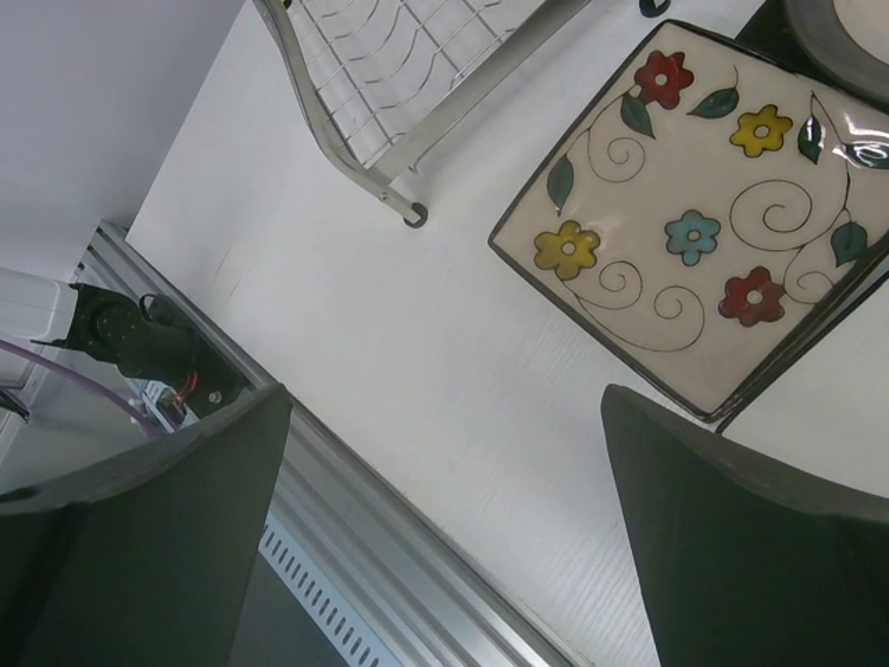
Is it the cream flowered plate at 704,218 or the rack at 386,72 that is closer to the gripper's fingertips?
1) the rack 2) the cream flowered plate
2
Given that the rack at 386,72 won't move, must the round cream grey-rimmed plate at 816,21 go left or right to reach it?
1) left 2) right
1
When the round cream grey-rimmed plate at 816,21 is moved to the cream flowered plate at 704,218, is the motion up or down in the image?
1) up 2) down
2
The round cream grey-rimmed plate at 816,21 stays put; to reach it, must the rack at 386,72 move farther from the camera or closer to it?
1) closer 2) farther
1
